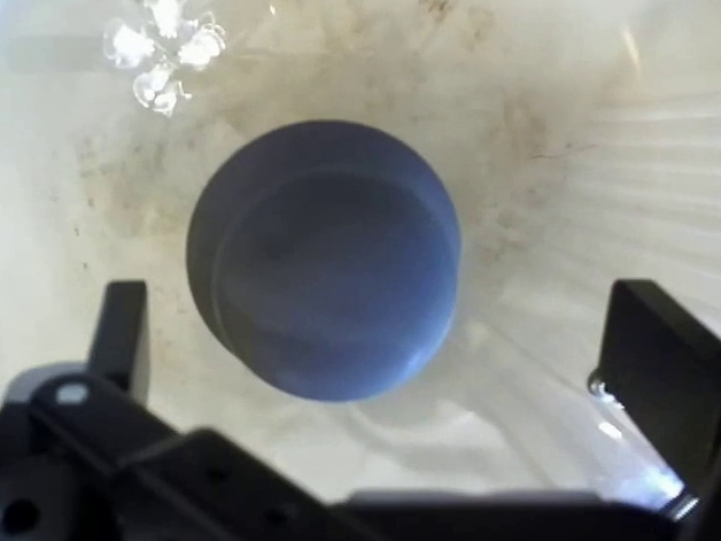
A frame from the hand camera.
- range to the spot at pixel (77, 505) (cm): 11.3
- range to the spot at pixel (692, 427) (cm): 14.3
- farthest of the spot at pixel (141, 290) and the spot at pixel (384, 276): spot at pixel (384, 276)
- the spot at pixel (246, 114)-the spot at pixel (17, 491) closer to camera: spot at pixel (17, 491)
- distance between the spot at pixel (377, 273) and the spot at pixel (246, 114) (cm): 10.9
- the spot at pixel (377, 273) z-depth (cm): 17.7
